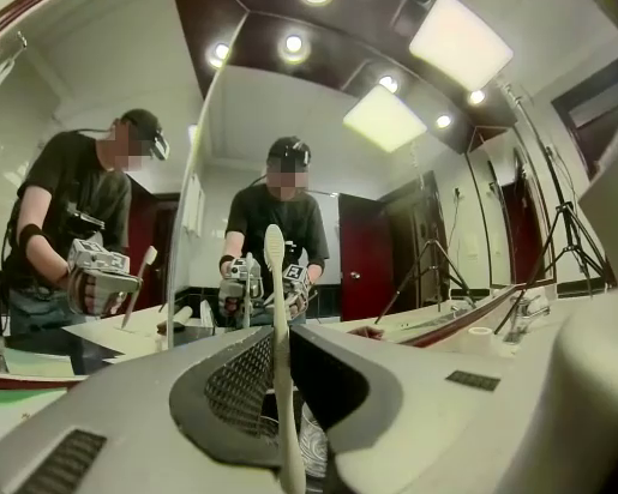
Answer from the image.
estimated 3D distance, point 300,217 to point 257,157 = 1.10 metres
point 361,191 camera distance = 2.28 metres
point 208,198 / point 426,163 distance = 2.17 metres
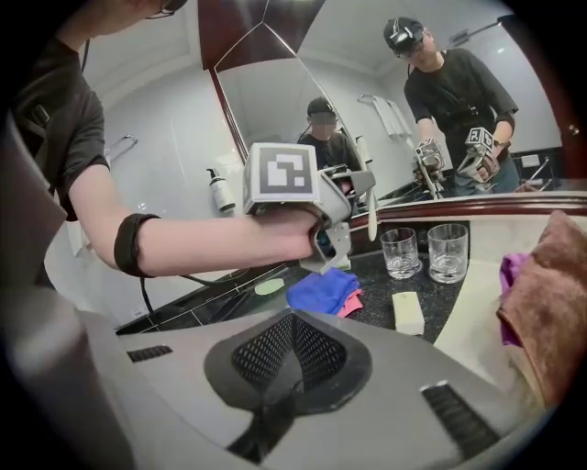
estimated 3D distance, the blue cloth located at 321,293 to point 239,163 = 0.55 metres
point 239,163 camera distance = 0.50 metres
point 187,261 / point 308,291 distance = 0.27 metres
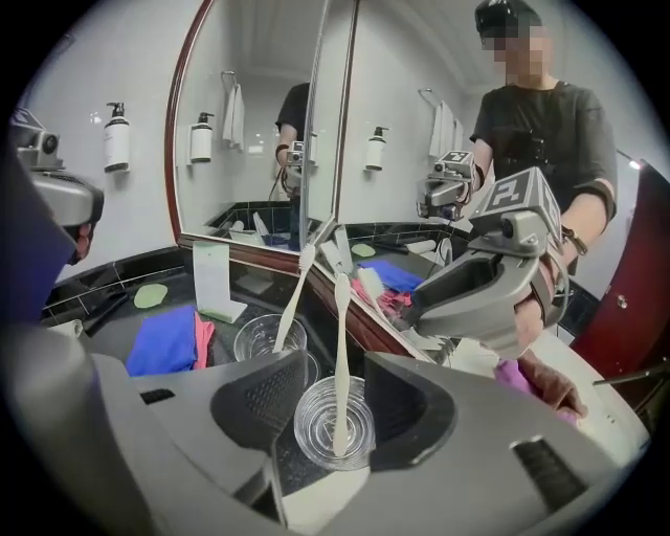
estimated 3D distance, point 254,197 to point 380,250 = 1.26 metres
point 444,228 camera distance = 1.26 metres
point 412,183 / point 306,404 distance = 0.98 metres
